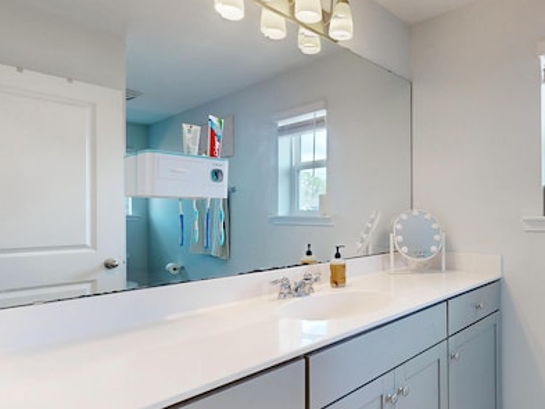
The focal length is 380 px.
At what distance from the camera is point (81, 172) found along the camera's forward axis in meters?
1.14

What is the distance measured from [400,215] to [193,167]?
4.03 ft

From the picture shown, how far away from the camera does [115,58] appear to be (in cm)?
121

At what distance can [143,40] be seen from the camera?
127 cm

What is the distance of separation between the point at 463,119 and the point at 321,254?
105 cm

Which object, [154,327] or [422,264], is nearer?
[154,327]

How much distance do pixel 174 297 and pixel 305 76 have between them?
42.6 inches

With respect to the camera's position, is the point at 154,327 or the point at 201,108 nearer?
the point at 154,327

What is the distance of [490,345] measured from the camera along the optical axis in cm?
166

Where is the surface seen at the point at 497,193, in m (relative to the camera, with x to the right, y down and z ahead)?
(1.13, -0.06, 1.77)

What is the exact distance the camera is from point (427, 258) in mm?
1911

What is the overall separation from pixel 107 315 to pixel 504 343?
1749mm

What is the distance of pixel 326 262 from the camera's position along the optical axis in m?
1.76

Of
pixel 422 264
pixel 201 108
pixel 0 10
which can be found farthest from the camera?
pixel 422 264

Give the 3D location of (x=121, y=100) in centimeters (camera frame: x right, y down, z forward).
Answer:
(-43, -30, 121)

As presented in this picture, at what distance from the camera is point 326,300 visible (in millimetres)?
1517

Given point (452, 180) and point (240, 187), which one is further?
point (452, 180)

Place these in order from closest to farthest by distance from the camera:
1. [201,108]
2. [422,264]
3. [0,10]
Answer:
[0,10]
[201,108]
[422,264]

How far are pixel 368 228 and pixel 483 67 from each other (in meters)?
1.02

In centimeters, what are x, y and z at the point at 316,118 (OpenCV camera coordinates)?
(22, -40, 179)

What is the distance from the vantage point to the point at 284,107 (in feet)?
5.50

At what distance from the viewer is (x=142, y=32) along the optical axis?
49.8 inches

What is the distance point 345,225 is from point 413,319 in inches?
27.5
